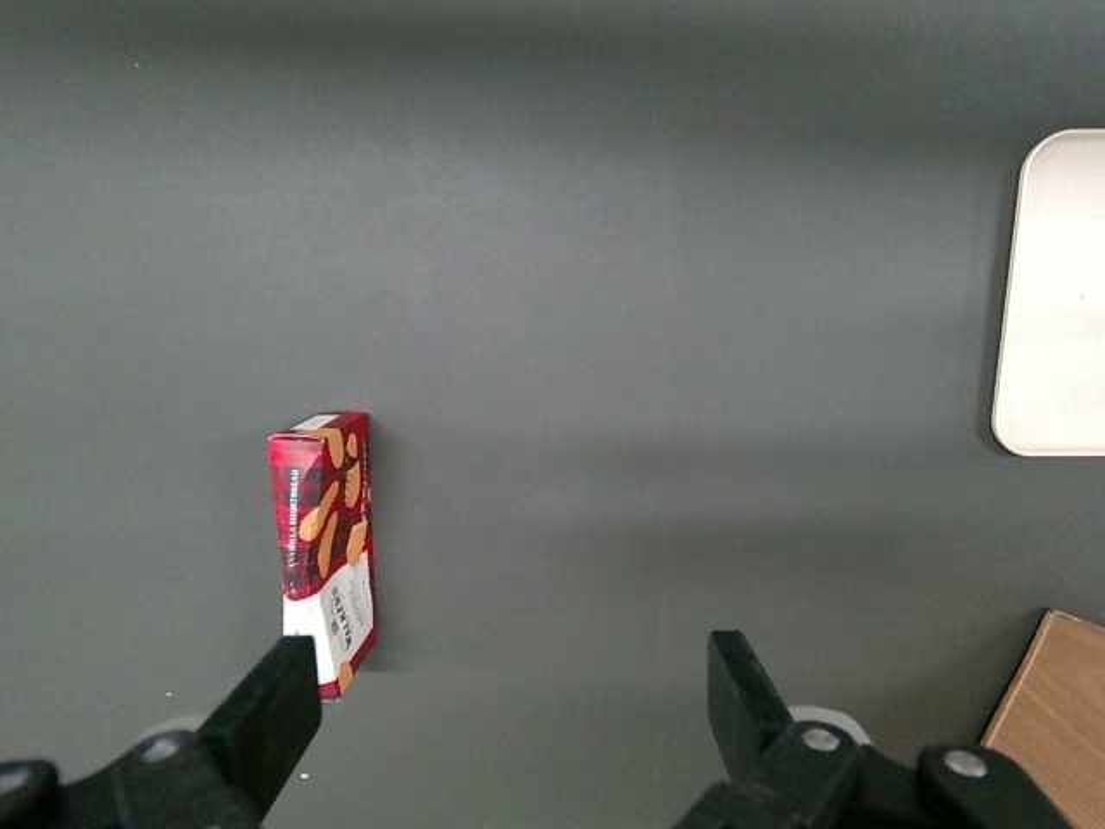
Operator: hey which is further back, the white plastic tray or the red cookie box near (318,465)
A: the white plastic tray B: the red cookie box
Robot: A
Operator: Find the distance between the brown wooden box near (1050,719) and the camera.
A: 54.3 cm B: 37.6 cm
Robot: A
